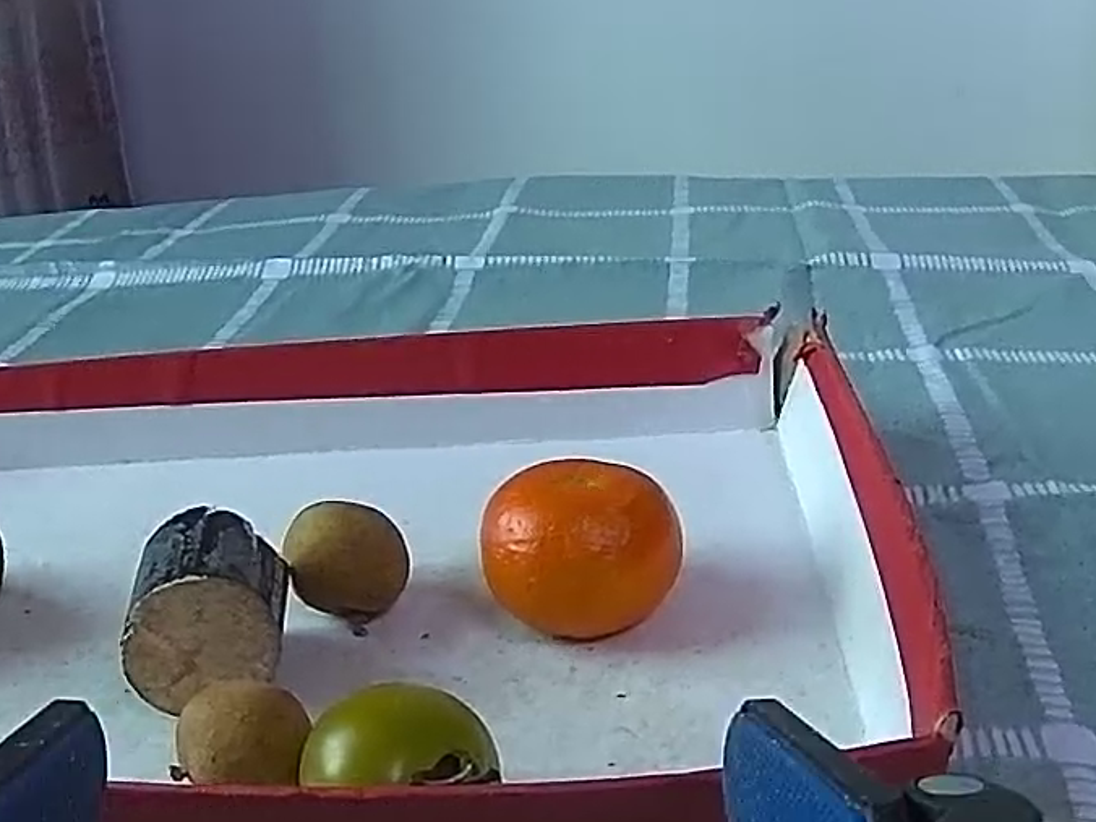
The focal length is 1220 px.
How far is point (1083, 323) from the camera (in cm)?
41.1
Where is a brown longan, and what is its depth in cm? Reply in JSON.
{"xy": [240, 733], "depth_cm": 21.7}
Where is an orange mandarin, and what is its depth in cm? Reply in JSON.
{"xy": [581, 547], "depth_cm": 25.7}
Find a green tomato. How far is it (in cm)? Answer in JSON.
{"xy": [399, 738], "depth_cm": 20.0}
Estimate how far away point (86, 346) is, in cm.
49.0
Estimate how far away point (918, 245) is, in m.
0.512
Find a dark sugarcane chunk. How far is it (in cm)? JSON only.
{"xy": [205, 625], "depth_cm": 24.2}
